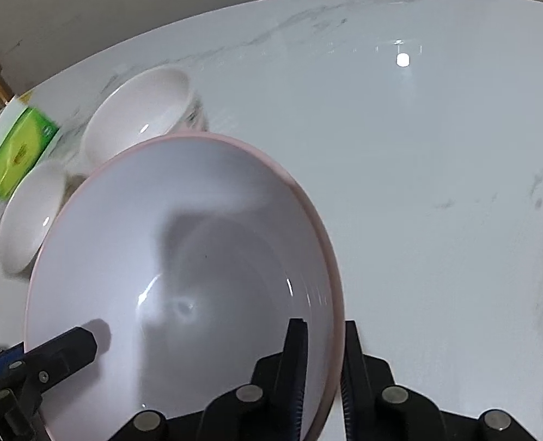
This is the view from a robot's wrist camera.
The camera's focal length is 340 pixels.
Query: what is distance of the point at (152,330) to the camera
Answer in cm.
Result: 18
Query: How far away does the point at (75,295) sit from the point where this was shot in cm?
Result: 15
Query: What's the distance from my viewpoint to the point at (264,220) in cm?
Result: 15
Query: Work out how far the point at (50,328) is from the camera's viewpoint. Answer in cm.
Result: 14
